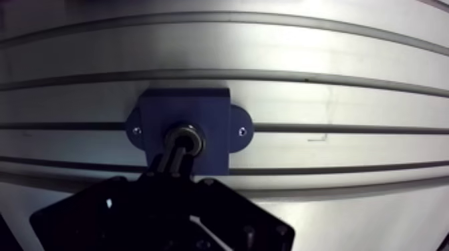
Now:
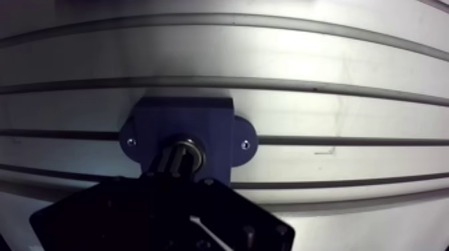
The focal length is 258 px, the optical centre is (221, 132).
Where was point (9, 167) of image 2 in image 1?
[18, 160]
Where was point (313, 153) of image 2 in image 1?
[306, 140]
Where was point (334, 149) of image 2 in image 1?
[326, 136]
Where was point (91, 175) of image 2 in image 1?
[98, 164]
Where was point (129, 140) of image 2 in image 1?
[135, 129]
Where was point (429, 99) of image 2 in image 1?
[419, 88]
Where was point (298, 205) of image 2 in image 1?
[295, 191]
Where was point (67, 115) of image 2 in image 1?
[76, 108]
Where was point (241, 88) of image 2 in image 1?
[238, 79]
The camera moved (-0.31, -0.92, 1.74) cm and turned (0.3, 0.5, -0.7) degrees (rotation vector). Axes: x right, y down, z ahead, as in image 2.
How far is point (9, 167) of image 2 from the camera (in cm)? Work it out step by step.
Match in image 1: (18, 160)
Lens distortion: too large to triangulate
Estimated depth ≈ 24.0 cm
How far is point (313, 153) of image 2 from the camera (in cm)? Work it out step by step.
Match in image 1: (306, 140)
Lens distortion: too large to triangulate
Estimated depth ≈ 22.7 cm
